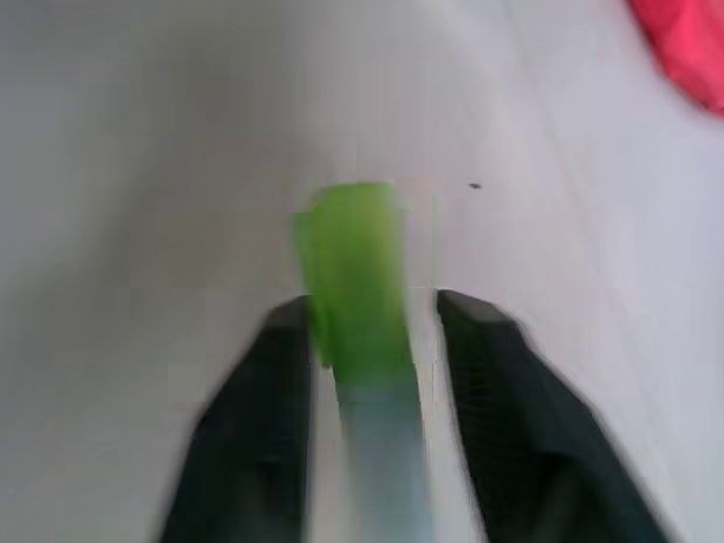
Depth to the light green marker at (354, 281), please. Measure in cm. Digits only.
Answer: 9.1
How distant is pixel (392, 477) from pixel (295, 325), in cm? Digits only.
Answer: 3.8
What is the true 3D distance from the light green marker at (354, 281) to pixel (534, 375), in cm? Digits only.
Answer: 3.7
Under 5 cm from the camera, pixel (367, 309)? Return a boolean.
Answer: false
